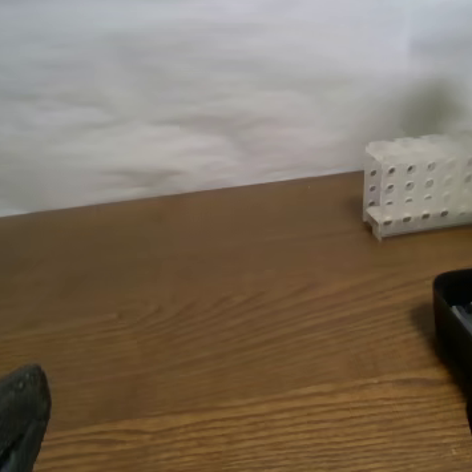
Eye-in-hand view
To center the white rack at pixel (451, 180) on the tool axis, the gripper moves 0.20 metres right and 0.08 metres down.
